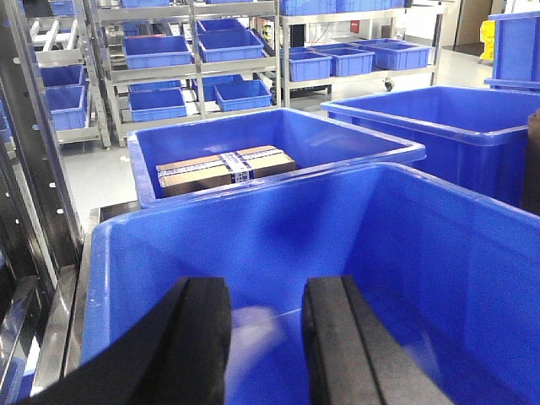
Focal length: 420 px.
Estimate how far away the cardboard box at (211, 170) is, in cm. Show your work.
Physical span ≈ 24.2 cm
Endpoints: (159, 181), (288, 156)
Span in pixels = √((288 − 159)² + (181 − 156)²) = 131 px
Depth = focal length × physical span ÷ span in pixels = 420 × 24.2 ÷ 131 = 77.6 cm
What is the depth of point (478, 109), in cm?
90.0
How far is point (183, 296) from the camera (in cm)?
10.2
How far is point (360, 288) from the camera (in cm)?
51.3
